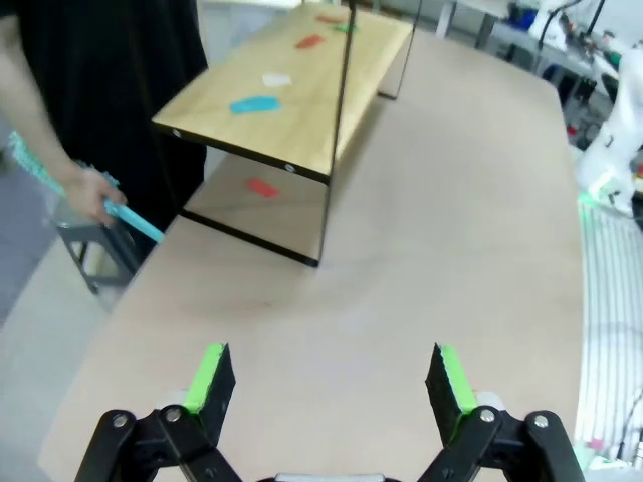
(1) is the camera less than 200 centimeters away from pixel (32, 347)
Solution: yes
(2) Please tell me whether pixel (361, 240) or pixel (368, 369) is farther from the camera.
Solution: pixel (361, 240)
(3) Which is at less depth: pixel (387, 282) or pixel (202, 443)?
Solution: pixel (202, 443)
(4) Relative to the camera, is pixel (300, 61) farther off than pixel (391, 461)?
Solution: yes
